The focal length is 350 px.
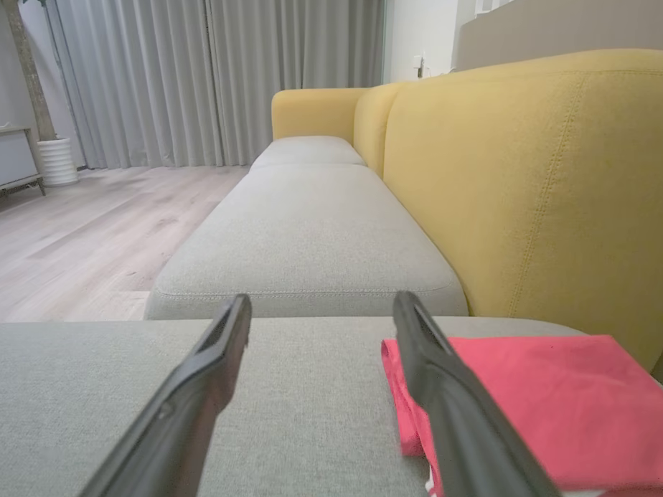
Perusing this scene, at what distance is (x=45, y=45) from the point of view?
3.137 m

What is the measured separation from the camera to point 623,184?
45.6 cm

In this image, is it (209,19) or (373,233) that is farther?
(209,19)

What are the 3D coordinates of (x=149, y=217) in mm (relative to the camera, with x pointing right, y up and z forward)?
(-1077, 183, 2062)

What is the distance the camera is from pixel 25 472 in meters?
0.218

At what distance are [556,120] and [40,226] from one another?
2428mm

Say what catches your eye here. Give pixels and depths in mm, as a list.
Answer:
- garment (546,405): 225 mm

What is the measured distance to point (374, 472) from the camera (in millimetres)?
233

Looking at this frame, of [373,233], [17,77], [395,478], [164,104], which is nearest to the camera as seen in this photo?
[395,478]

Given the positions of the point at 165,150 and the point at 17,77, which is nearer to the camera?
the point at 17,77

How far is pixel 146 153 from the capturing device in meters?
3.627

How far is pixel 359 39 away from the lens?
10.889 feet

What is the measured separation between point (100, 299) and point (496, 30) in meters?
1.632

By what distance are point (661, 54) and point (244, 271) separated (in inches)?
25.70

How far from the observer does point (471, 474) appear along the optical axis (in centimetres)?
5.9

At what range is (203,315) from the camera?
1.795 feet

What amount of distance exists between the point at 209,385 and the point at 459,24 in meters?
1.868

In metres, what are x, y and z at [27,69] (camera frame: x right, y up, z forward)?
(-2.374, 1.405, 2.676)
